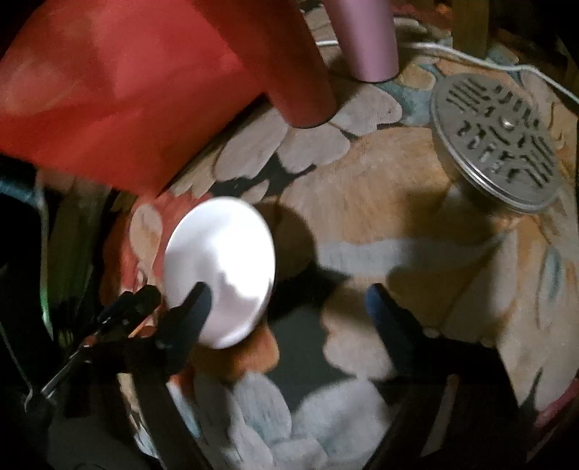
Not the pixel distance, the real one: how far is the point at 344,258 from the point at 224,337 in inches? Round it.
4 inches
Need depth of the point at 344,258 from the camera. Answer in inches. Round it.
6 inches
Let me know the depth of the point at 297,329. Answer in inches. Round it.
7 inches
